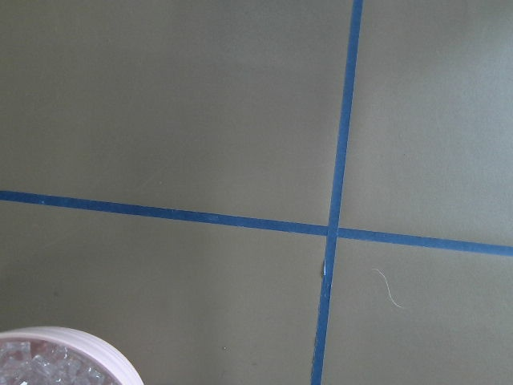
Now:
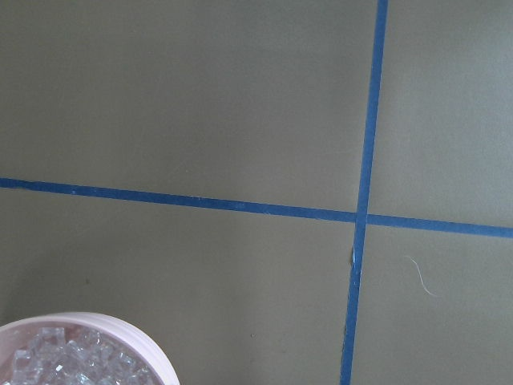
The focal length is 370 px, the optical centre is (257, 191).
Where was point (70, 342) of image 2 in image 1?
[36, 356]
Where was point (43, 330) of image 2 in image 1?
[8, 344]
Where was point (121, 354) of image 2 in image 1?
[89, 369]
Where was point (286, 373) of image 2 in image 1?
out of view
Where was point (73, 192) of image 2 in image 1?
[42, 203]
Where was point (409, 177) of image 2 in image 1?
[378, 192]
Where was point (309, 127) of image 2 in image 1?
[283, 141]
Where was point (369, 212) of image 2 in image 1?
[339, 225]
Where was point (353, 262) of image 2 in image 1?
[323, 275]
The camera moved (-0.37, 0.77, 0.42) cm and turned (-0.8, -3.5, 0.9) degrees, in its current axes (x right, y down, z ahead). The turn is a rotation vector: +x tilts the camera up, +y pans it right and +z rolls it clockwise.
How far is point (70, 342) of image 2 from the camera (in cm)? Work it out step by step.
In image 1: (36, 356)
Lens distortion: small
Without the rotation = (36, 356) rotated by (0.8, 3.5, -0.9) degrees = (69, 348)
Shift in y = 348 − 342 = 6 px, too small to triangulate
Depth ≈ 33.5 cm
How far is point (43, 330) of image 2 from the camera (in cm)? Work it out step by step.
In image 1: (8, 344)
Lens distortion: small
Without the rotation = (8, 344) rotated by (0.8, 3.5, -0.9) degrees = (43, 336)
Shift in y = 336 − 330 = 6 px, too small to triangulate
Depth ≈ 33.3 cm
